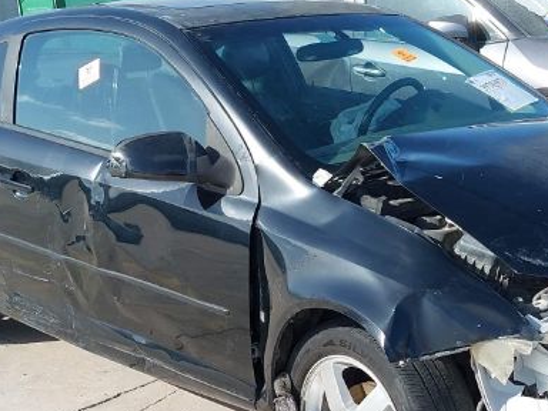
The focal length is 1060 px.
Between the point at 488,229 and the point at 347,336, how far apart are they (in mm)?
557

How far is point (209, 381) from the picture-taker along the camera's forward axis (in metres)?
3.89

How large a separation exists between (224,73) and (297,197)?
2.11 ft

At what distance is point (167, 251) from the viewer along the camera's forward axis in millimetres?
3864

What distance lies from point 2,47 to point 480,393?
2.88m

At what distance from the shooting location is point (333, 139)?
3824 millimetres

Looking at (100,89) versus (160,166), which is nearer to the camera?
(160,166)

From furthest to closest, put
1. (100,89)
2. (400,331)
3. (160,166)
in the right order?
1. (100,89)
2. (160,166)
3. (400,331)

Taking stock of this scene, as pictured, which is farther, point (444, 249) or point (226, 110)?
point (226, 110)

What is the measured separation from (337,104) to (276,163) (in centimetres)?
52

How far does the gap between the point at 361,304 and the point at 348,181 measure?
19.3 inches

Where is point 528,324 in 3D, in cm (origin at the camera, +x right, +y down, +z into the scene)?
(73, 34, 297)

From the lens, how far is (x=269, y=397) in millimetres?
3672

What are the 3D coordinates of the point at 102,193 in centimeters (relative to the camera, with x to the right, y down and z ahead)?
(-65, -4, 410)

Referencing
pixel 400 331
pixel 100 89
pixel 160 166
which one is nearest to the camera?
pixel 400 331

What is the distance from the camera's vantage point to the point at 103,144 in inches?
167

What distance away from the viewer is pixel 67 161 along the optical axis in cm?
430

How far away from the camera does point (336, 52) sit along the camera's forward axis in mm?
4278

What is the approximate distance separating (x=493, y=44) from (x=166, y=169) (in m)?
3.37

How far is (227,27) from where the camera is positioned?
13.7 ft

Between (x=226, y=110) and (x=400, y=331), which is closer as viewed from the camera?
(x=400, y=331)

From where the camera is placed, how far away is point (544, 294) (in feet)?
10.0

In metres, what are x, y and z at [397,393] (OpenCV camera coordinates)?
(0.37, 0.56, 3.12)
